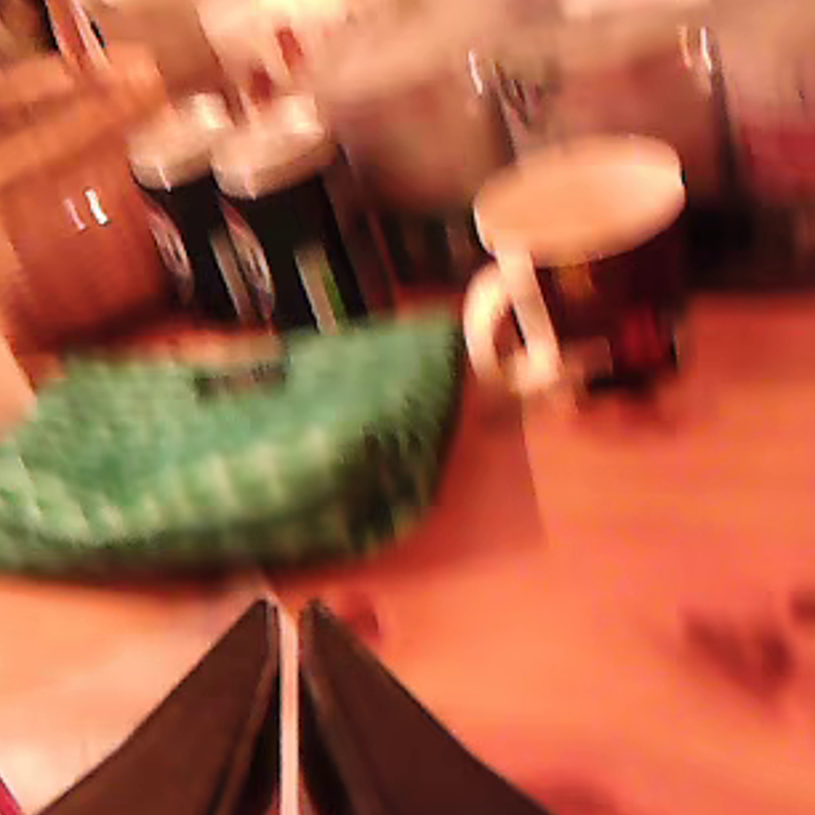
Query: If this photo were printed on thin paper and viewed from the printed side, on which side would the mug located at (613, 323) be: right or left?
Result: right
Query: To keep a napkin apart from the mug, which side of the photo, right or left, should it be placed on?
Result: left
